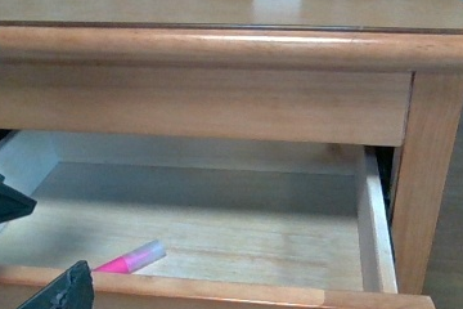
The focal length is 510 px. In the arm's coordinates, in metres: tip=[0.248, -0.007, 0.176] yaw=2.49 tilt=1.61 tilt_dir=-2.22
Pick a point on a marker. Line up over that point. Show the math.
Marker: at (127, 259)
Where the gripper would land: below the image
Gap right in the image: about -0.119 m
Gap up in the image: about 0.257 m
Image right, in the arm's axes = (cos(yaw), sin(yaw)) = (cos(2.49), sin(2.49)) = (-0.795, 0.606)
Image up, in the arm's axes = (-sin(yaw), cos(yaw)) = (-0.606, -0.795)
Move = gap right * image right + gap up * image up = -0.119 * (-0.795, 0.606) + 0.257 * (-0.606, -0.795) = (-0.061, -0.276) m
Goal = tip + move = (0.248, -0.007) + (-0.061, -0.276) = (0.187, -0.283) m
Distance to move = sqrt((-0.061)^2 + (-0.276)^2) = 0.283 m
Already lined up (within 0.02 m)? 0.283 >= 0.02, so no
